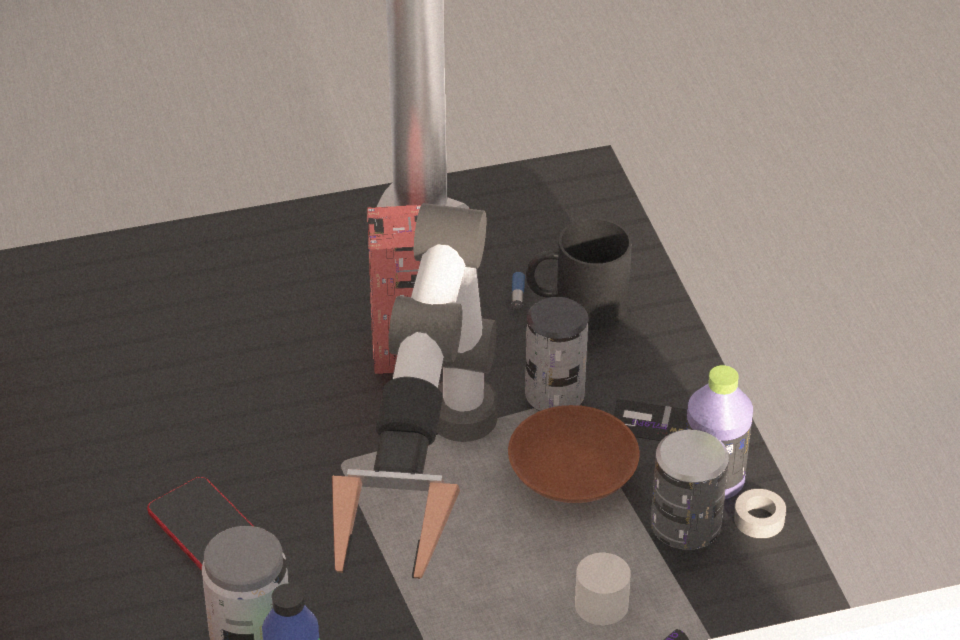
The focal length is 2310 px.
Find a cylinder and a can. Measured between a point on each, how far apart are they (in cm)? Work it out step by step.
Cylinder: at (602, 588), depth ≈ 229.5 cm
Can: at (689, 489), depth ≈ 233.2 cm
Gap across the image ≈ 13.1 cm
Depth gap = 233.2 - 229.5 = 3.7 cm
Total distance = √(gap across the image² + depth gap²) = √(13.1² + 3.7²) = 13.6 cm
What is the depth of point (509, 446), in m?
2.46
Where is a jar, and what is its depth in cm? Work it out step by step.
Pixel: (241, 581)
Opposite edges: (203, 583), (287, 583)
Span in pixels = 287 - 203 = 84 px
Actual span ≈ 8.1 cm
Distance from the camera = focal length · actual span / span in pixels = 2310 · 8.1 / 84 = 222.8 cm
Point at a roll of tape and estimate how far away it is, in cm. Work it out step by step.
Pixel: (764, 503)
Opposite edges: (734, 513), (785, 513)
Span in pixels = 785 - 734 = 51 px
Actual span ≈ 5.3 cm
Distance from the camera = focal length · actual span / span in pixels = 2310 · 5.3 / 51 = 240.1 cm
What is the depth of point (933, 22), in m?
4.50
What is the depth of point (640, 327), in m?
2.65
